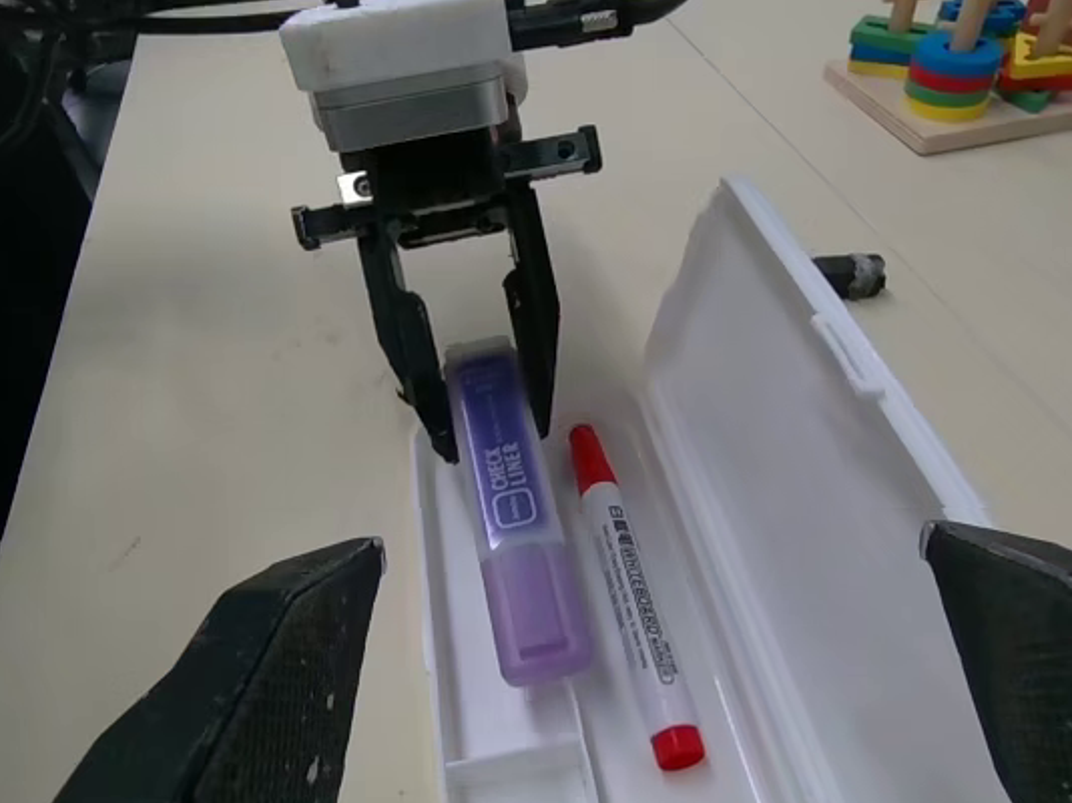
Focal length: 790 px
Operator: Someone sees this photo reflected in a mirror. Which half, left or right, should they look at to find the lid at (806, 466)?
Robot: left
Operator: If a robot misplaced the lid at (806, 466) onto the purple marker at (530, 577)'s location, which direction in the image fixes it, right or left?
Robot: right
